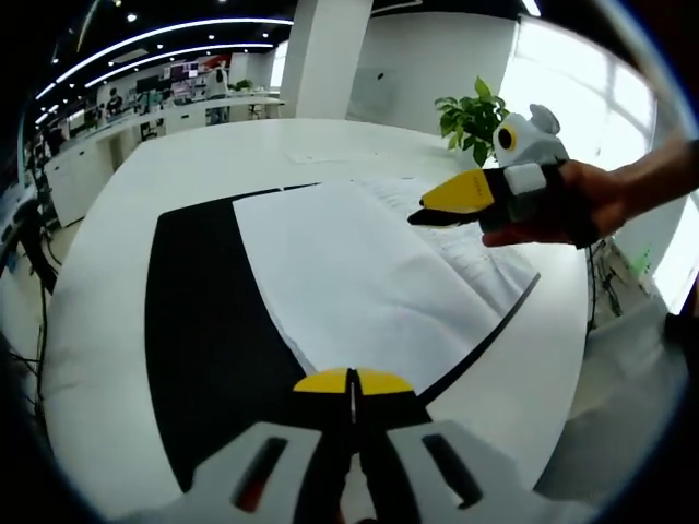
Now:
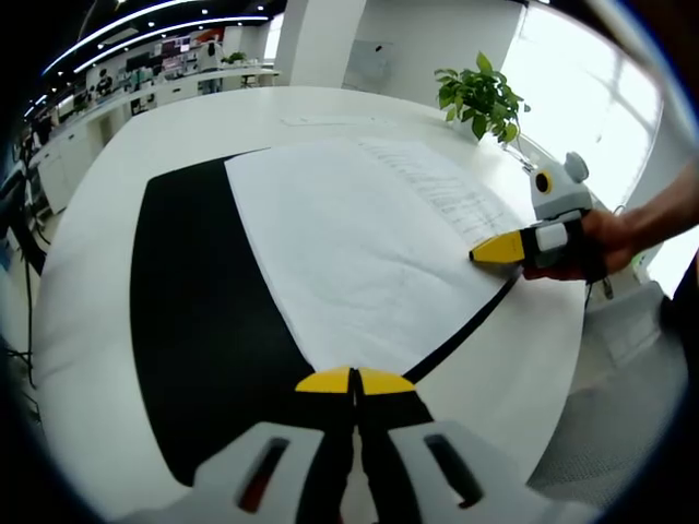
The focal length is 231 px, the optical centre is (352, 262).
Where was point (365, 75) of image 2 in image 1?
[368, 105]
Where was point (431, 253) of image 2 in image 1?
[430, 292]
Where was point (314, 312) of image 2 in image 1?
[317, 352]
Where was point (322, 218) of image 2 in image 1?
[326, 261]
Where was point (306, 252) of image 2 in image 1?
[310, 295]
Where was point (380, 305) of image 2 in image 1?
[379, 344]
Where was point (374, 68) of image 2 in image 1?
[377, 97]
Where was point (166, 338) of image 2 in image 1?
[179, 370]
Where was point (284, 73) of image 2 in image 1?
[290, 103]
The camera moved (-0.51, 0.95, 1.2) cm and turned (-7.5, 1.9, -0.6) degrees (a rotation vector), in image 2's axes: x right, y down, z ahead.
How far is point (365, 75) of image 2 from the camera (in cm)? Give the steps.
In image 1: (368, 105)
Lens distortion: too large to triangulate
Depth: about 253.8 cm
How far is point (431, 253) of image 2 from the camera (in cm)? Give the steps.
In image 1: (430, 292)
Lens distortion: small
Corrected for the turn = (430, 292) rotated by (7.5, -1.9, 0.6) degrees = (421, 262)
Disparity in x = 421 - 431 = -10 px
Pixels from centre = 421 - 352 = 69 px
Depth = (focal length * move right - pixels from centre * move ahead) / disparity = (231 * (-0.51) - 69 * 1.2) / (-10) = (-117.81 - 82.8) / (-10) = -200.61 / (-10) = 20.1 cm
